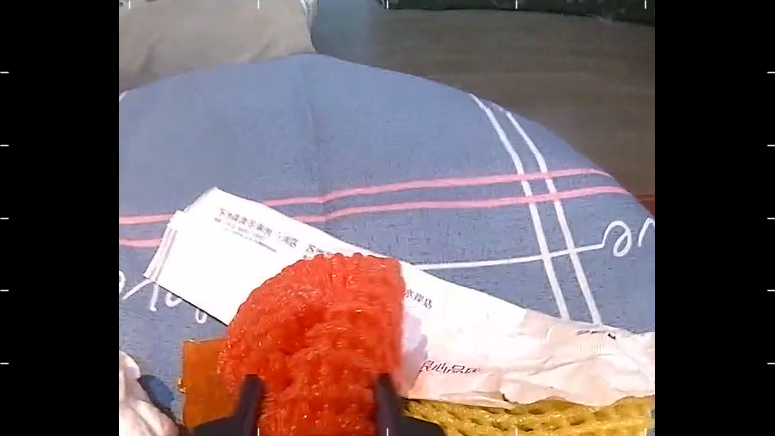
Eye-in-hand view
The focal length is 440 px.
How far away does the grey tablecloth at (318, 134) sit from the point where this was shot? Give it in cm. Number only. 26.5
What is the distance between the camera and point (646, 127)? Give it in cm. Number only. 119.8
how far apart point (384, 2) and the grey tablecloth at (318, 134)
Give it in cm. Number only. 188.2
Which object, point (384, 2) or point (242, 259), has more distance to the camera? point (384, 2)
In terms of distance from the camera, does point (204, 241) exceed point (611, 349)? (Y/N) Y.
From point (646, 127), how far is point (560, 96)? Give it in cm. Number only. 30.1
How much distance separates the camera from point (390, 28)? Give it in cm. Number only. 174.0
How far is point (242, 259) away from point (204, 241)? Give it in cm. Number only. 2.4
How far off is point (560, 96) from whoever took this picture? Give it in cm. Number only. 130.0
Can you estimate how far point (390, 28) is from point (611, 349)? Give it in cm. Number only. 182.2
